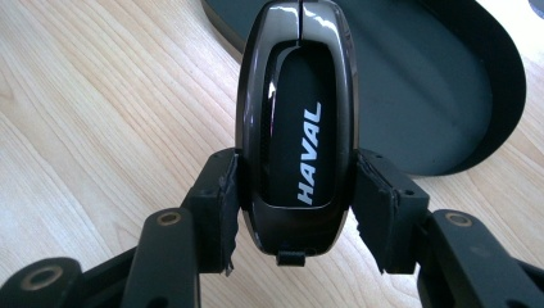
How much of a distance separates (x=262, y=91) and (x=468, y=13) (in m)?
0.23

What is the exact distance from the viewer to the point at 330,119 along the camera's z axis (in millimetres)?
88

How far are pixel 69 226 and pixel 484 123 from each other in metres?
0.34

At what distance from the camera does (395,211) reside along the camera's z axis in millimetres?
70

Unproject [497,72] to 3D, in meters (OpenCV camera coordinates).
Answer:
(0.183, -0.066, 0.225)

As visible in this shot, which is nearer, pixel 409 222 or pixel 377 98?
pixel 409 222

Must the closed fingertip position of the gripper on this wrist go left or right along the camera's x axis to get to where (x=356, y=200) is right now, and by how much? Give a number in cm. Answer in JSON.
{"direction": "right", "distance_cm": 1.9}

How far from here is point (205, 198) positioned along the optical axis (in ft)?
0.23

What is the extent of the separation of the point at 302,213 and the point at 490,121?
222 millimetres

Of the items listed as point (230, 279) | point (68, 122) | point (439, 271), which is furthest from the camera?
point (68, 122)

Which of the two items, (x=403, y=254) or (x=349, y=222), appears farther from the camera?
(x=349, y=222)

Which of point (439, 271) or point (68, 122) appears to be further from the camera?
point (68, 122)

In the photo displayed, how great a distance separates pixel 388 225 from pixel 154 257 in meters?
0.06

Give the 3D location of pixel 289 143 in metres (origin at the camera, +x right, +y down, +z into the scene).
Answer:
(0.006, -0.003, 0.090)

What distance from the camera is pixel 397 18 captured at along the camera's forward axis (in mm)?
246

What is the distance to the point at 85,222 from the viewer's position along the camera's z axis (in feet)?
0.69

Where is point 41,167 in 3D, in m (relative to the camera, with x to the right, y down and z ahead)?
(-0.181, 0.011, 0.218)

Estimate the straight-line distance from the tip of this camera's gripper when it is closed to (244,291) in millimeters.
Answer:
133

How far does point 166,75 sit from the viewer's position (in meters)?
0.23

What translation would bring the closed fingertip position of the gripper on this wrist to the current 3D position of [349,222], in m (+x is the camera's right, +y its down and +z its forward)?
(0.051, 0.046, 0.101)

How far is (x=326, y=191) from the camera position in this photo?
91 millimetres

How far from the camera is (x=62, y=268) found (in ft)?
0.17

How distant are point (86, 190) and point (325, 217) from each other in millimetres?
203

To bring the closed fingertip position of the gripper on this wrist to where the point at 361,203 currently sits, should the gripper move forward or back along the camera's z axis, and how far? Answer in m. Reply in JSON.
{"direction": "back", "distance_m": 0.024}

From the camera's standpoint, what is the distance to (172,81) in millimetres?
233

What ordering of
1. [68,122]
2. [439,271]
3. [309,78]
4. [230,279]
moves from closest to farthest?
[439,271]
[309,78]
[230,279]
[68,122]

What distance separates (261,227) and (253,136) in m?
0.03
